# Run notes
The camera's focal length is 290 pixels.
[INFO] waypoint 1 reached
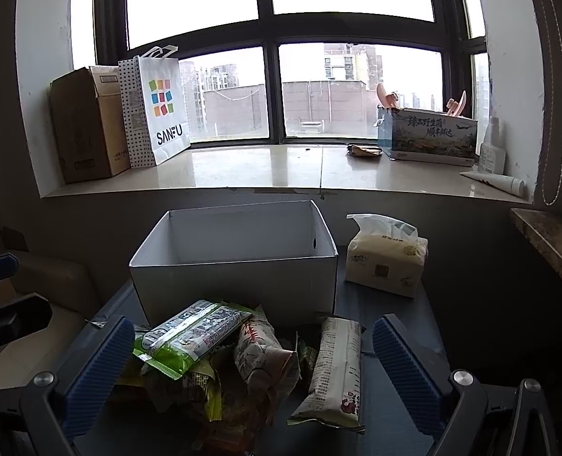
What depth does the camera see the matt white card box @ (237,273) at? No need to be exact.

37 centimetres

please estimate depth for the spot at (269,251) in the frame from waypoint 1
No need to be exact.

58 centimetres

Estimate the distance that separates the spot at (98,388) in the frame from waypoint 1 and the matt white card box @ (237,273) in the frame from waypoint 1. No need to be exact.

30 centimetres

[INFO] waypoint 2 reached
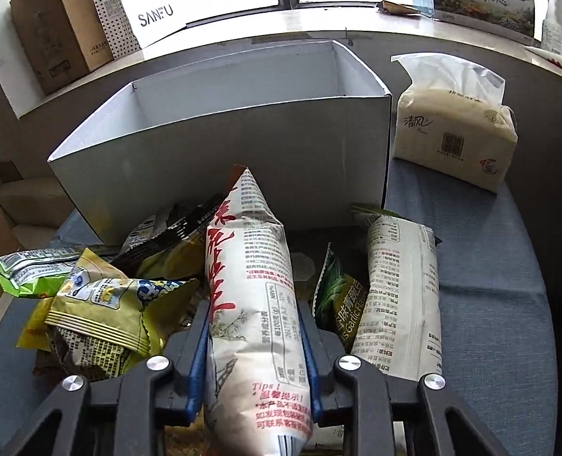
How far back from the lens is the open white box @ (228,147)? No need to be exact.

19 centimetres

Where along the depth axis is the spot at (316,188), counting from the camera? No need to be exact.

22 centimetres

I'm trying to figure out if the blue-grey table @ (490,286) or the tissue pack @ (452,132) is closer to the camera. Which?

the blue-grey table

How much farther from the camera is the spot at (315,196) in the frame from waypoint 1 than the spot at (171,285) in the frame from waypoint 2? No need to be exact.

45 centimetres

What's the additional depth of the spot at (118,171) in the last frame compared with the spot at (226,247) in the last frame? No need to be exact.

9 centimetres

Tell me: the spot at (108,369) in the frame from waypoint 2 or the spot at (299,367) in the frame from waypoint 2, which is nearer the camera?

the spot at (299,367) in the frame from waypoint 2

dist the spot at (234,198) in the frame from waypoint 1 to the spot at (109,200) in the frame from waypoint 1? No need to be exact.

37 centimetres

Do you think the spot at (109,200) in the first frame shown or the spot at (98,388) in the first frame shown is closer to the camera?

the spot at (98,388) in the first frame shown

